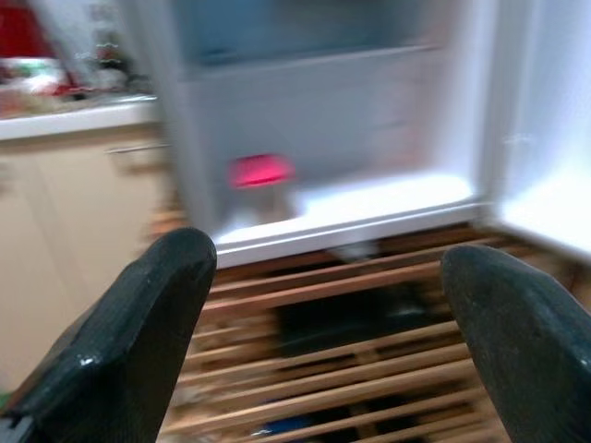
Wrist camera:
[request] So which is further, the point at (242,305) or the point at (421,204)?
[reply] The point at (421,204).
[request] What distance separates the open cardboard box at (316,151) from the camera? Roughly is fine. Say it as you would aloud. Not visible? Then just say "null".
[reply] null
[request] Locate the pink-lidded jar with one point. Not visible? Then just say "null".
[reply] (260,174)
